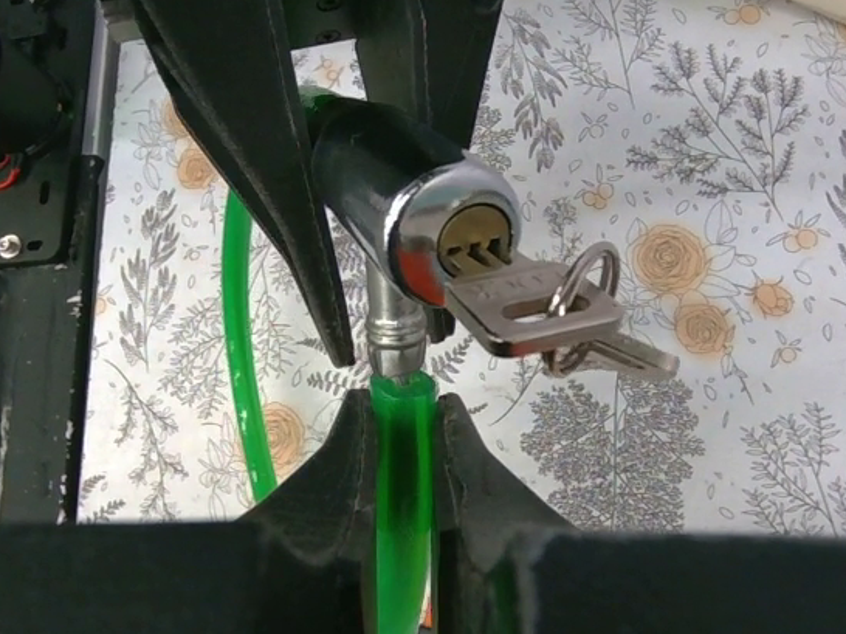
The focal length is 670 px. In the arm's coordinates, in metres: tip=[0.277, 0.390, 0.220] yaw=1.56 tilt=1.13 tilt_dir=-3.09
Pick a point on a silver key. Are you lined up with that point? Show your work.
Silver key: at (529, 306)
Going straight down, the gripper lands at: (410, 407)
Gap right in the image ~ 0.025 m
Gap up in the image ~ 0.003 m
Image right, in the arm's axes = (cos(yaw), sin(yaw)) = (cos(1.56), sin(1.56)) = (0.011, 1.000)
Image up, in the arm's axes = (-sin(yaw), cos(yaw)) = (-1.000, 0.011)
Move = gap right * image right + gap up * image up = 0.025 * (0.011, 1.000) + 0.003 * (-1.000, 0.011) = (-0.003, 0.025) m
Goal = tip + move = (0.277, 0.390) + (-0.003, 0.025) = (0.274, 0.415) m
Length of the move = sqrt((-0.003)**2 + 0.025**2) = 0.025 m
Lined up (within 0.02 m)? 0.025 >= 0.02, so no
